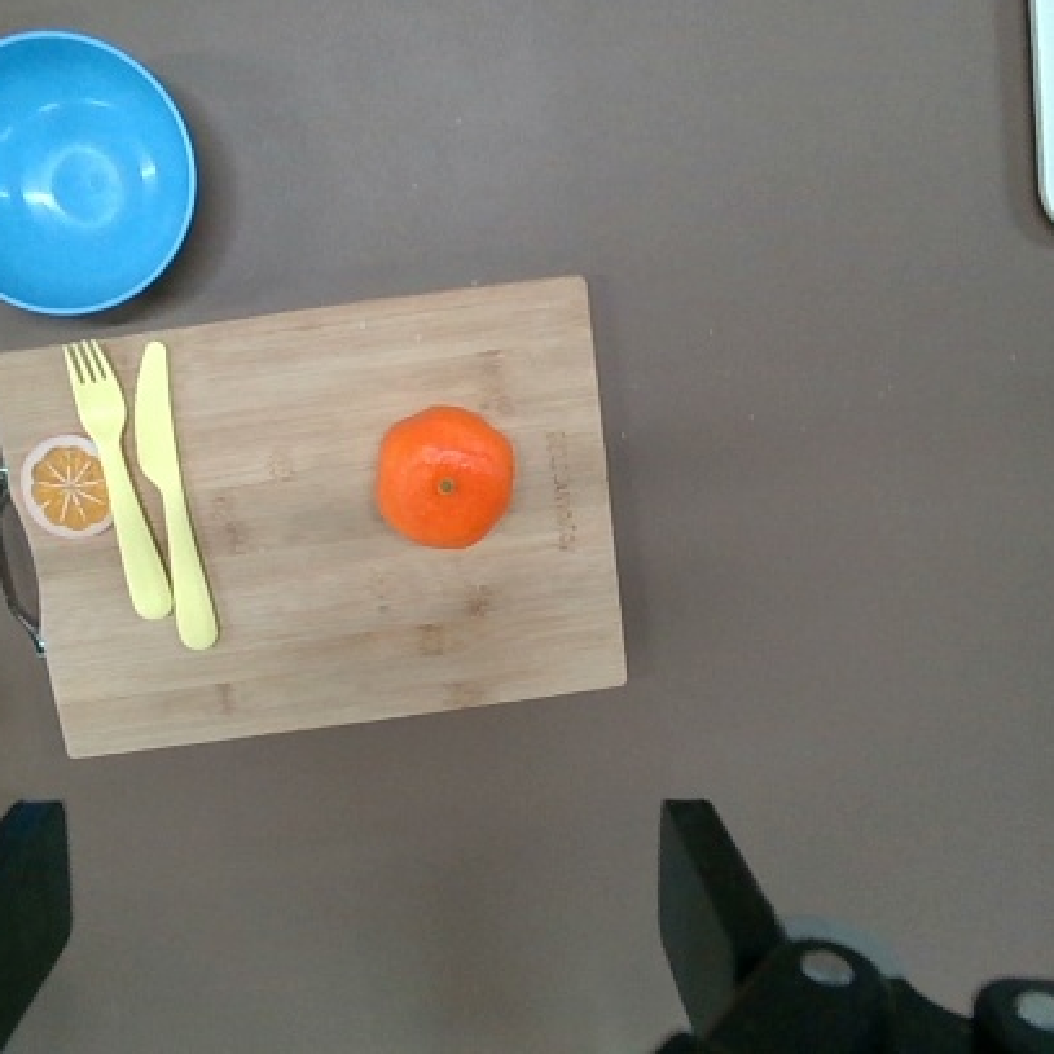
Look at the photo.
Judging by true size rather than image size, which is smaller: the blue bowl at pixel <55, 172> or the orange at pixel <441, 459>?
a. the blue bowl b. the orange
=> b.
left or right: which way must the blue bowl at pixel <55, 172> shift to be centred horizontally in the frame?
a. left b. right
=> b.
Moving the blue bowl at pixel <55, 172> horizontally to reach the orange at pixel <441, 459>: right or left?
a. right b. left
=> a.
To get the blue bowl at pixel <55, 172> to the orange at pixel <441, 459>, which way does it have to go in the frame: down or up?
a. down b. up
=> a.
